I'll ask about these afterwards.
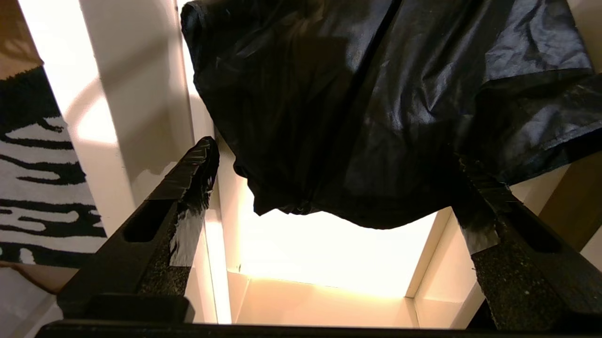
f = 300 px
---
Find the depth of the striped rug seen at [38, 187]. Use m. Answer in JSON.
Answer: {"value_m": 0.659}
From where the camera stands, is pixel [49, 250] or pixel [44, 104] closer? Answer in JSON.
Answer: {"value": "pixel [44, 104]"}
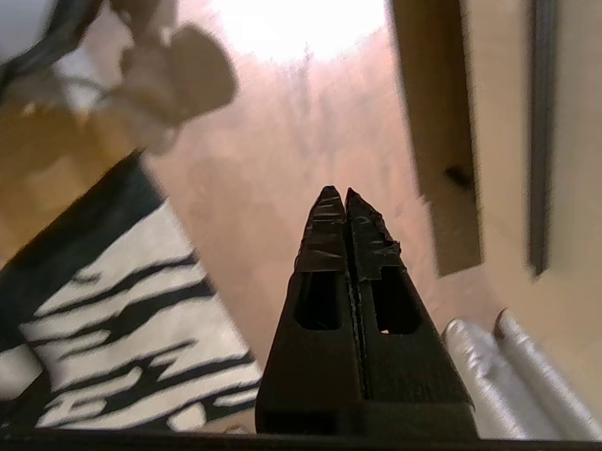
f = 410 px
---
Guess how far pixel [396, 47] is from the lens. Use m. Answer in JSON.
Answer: {"value_m": 0.564}
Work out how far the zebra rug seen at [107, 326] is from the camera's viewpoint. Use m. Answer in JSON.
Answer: {"value_m": 0.698}
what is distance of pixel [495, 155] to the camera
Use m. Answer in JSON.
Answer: {"value_m": 0.478}
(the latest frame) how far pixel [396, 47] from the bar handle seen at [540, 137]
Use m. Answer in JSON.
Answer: {"value_m": 0.282}
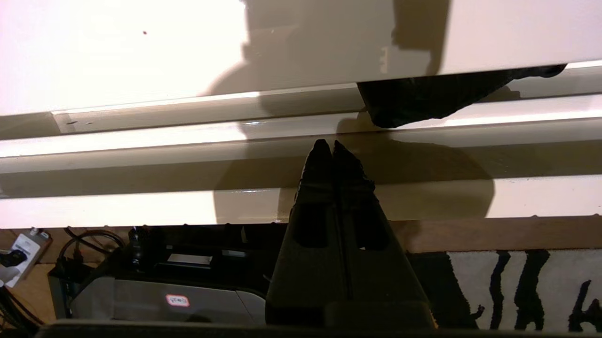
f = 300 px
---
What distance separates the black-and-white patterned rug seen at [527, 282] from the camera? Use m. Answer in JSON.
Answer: {"value_m": 0.631}
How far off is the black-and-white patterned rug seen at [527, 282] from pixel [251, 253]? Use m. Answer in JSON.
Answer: {"value_m": 0.584}
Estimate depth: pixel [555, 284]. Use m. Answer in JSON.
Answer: {"value_m": 0.623}
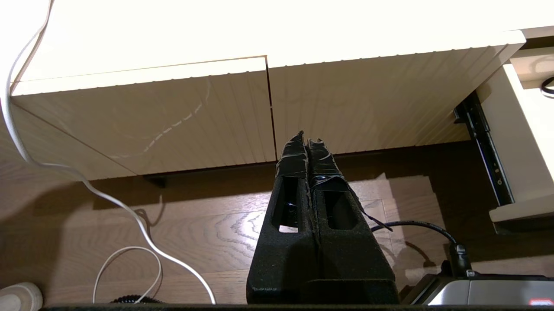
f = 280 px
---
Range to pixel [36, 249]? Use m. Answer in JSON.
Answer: {"value_m": 0.743}
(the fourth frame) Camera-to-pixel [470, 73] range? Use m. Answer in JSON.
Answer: {"value_m": 0.376}
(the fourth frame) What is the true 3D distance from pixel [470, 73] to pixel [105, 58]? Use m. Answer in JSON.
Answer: {"value_m": 0.475}
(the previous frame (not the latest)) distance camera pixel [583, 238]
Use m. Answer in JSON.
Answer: {"value_m": 0.574}
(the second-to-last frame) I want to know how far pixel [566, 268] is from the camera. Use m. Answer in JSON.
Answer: {"value_m": 0.605}
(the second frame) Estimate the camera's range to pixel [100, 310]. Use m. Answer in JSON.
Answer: {"value_m": 0.681}
